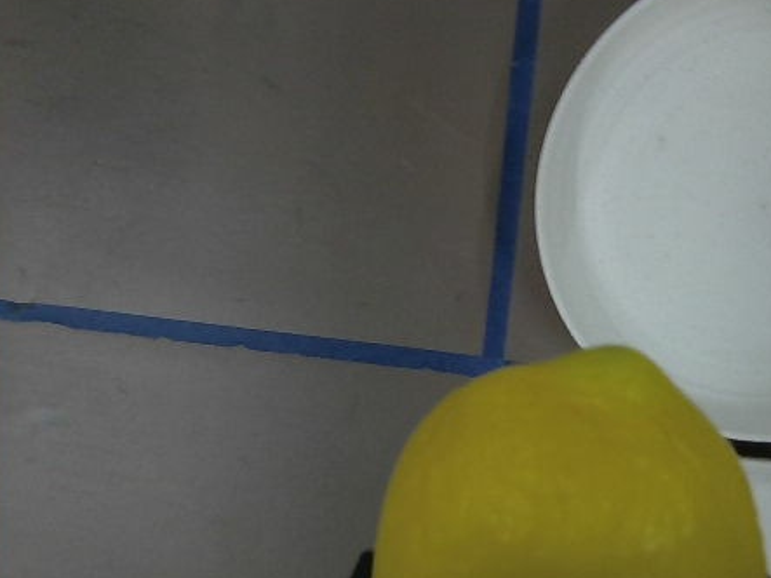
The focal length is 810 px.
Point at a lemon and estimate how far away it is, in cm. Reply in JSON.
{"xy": [569, 559], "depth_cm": 11.4}
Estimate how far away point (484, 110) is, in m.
0.351
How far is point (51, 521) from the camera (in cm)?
39.3
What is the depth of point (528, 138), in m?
0.353
